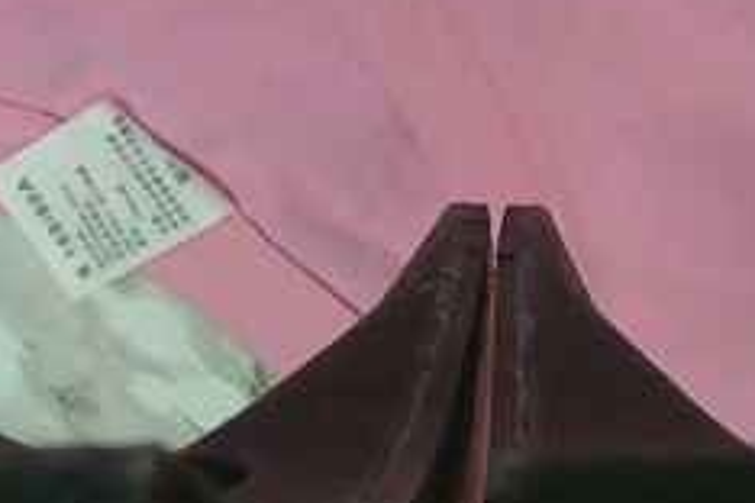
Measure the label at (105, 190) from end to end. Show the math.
True size: about 3.0 cm
Edge pixels: (63, 126), (151, 258)
Size in pixels = sqrt((151 - 63)^2 + (258 - 126)^2) = 159 px
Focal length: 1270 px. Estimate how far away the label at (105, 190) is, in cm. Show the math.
Depth = focal length * true size / size in pixels = 1270 * 3.0 / 159 = 24.0 cm
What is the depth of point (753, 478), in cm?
3.4
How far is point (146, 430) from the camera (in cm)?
26.9
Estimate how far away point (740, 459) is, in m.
0.034
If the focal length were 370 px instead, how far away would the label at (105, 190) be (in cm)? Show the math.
Depth = focal length * true size / size in pixels = 370 * 3.0 / 159 = 7.0 cm
